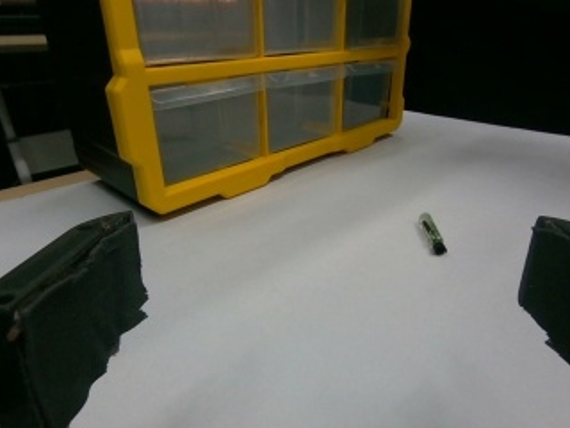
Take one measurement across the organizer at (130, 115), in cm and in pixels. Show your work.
Physical size ≈ 41.6 cm
Edges: (66, 107), (403, 107)
Apparent size = 403 - 66 = 337 px
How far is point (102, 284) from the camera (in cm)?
7.6
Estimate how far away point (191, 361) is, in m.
0.190
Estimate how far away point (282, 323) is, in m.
0.214
